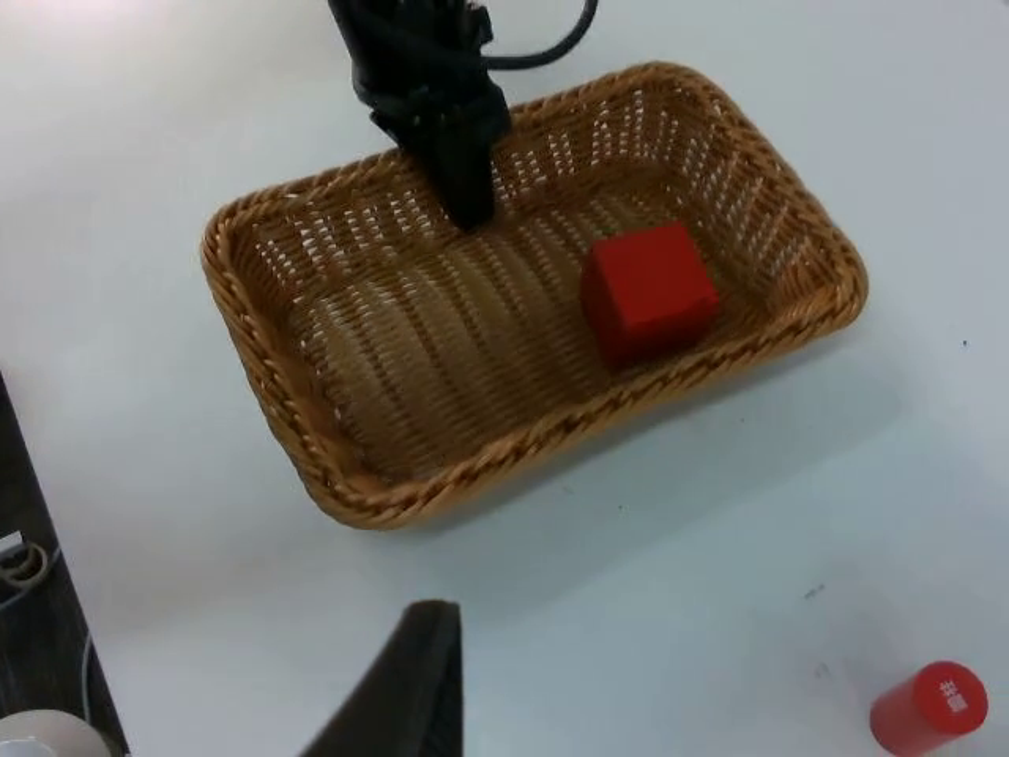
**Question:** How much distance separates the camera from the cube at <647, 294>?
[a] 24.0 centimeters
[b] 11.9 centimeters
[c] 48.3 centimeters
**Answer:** [c]

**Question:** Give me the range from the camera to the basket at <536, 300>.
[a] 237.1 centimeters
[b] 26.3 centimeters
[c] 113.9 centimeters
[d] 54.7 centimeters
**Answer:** [d]

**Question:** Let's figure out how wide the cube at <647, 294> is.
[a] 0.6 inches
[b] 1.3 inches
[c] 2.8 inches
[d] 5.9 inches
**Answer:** [c]

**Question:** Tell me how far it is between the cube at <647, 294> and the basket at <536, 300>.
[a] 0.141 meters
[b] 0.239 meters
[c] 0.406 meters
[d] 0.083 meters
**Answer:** [d]

